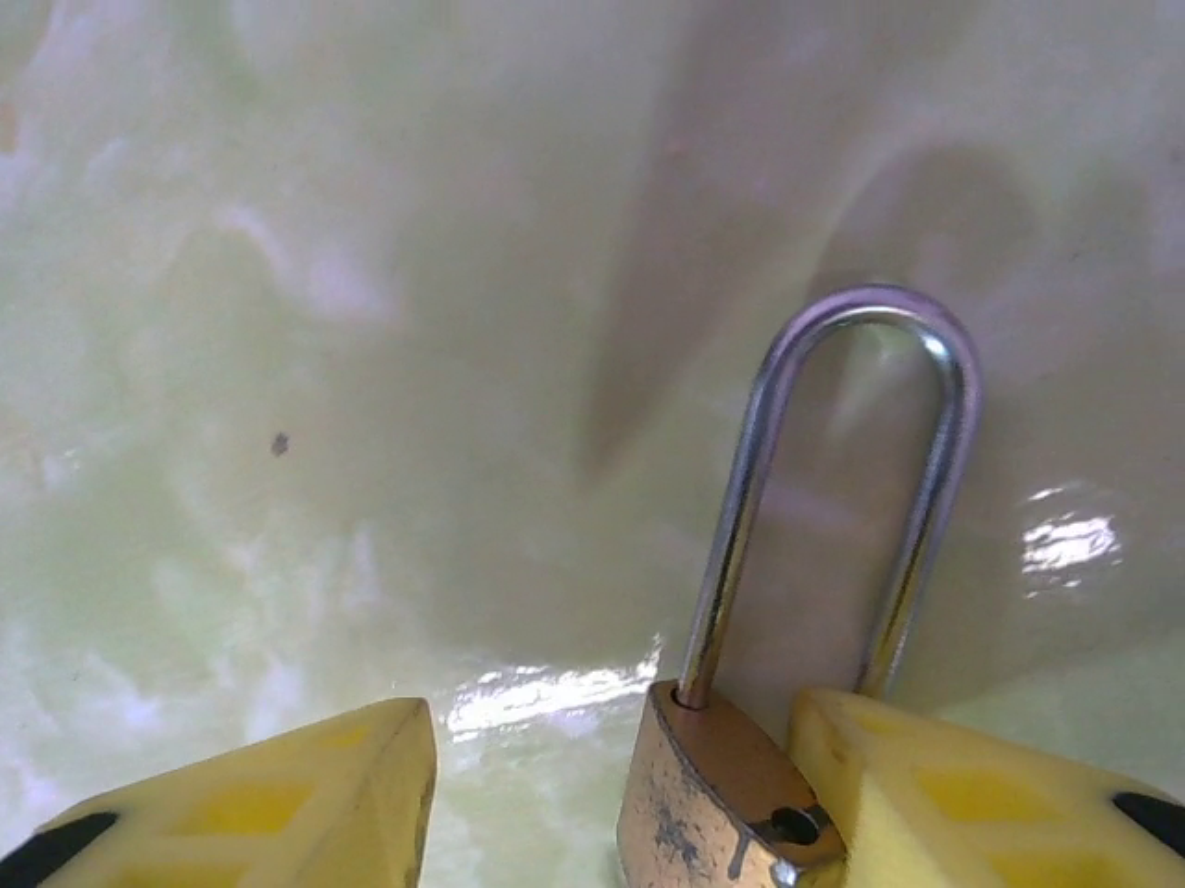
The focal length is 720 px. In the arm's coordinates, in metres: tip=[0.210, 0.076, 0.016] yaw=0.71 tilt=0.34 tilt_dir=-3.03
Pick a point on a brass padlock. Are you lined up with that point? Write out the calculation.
Brass padlock: at (717, 813)
Spot straight below the gripper: (625, 694)
Gap right in the picture ~ 0.016 m
Gap up in the picture ~ 0.000 m
Picture right, in the arm's axes = (cos(yaw), sin(yaw)) = (cos(0.71), sin(0.71)) = (0.758, 0.652)
Picture up, in the arm's axes = (-sin(yaw), cos(yaw)) = (-0.652, 0.758)
Move = gap right * picture right + gap up * picture up = 0.016 * (0.758, 0.652) + 0.000 * (-0.652, 0.758) = (0.012, 0.010) m
Goal = tip + move = (0.210, 0.076) + (0.012, 0.010) = (0.222, 0.086) m
Distance to move = sqrt(0.012**2 + 0.010**2) = 0.016 m
Lined up (within 0.02 m)? 0.016 < 0.02, so yes
